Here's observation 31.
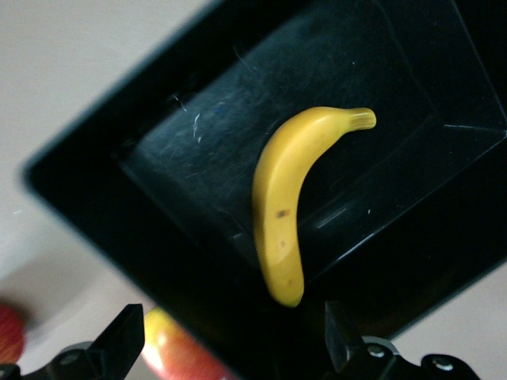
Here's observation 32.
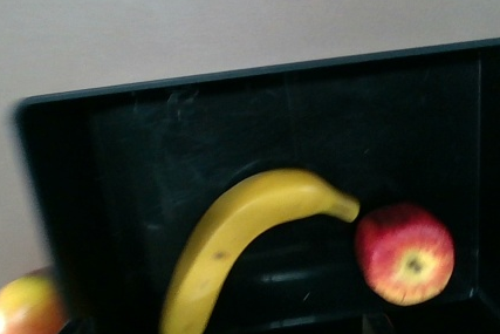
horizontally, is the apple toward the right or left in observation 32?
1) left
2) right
2
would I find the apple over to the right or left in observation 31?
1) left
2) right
1
